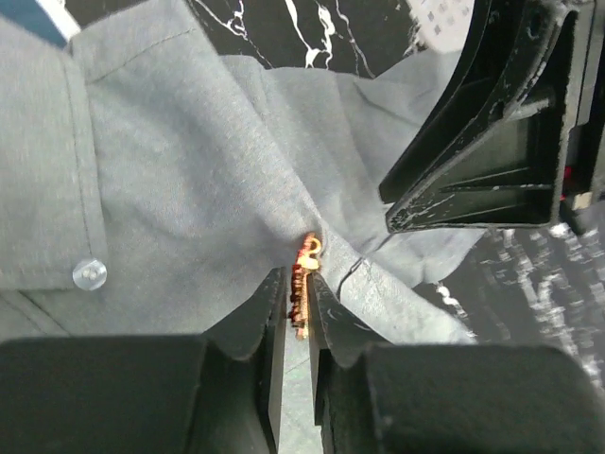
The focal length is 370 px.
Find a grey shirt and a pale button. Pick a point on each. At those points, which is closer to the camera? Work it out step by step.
Grey shirt: at (164, 160), depth: about 16.6 cm
Pale button: at (89, 271), depth: about 14.6 cm
Compare the depths: 14.6 < 16.6
Closer: pale button
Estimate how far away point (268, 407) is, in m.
0.077
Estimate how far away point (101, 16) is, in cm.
17.4
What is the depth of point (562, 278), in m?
0.378
